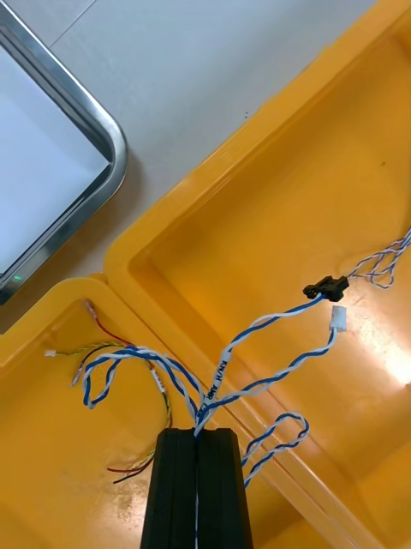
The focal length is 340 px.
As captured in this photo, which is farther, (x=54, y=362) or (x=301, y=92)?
(x=54, y=362)

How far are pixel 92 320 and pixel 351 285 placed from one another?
0.229 m

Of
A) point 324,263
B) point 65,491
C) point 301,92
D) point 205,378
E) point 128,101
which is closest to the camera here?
point 301,92

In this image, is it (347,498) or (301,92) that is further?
(347,498)

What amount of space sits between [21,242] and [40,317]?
0.088 m

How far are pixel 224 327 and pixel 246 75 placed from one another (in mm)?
209

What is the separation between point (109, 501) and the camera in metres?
0.325

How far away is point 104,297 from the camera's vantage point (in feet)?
0.743

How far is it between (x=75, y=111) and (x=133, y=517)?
37.3cm

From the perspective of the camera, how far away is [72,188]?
27.6 centimetres

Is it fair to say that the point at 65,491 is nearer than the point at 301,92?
No

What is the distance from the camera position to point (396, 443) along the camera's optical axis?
1.065ft

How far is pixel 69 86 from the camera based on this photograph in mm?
234

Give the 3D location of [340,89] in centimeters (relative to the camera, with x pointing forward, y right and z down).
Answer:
(27.1, 11.5, -14.9)

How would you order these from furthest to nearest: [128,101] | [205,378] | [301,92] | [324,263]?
[324,263] → [128,101] → [205,378] → [301,92]

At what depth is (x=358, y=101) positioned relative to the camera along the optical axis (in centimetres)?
27.3

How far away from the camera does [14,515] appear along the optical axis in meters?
0.325

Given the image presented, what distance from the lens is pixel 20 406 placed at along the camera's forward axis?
12.10 inches

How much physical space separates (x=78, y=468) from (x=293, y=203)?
1.030 ft

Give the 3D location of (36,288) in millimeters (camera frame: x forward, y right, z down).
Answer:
(293, -141, 12)

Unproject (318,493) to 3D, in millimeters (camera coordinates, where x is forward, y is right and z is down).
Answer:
(258, 93, 169)

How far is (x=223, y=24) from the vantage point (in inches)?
10.31

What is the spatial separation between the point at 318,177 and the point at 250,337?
14.9 centimetres
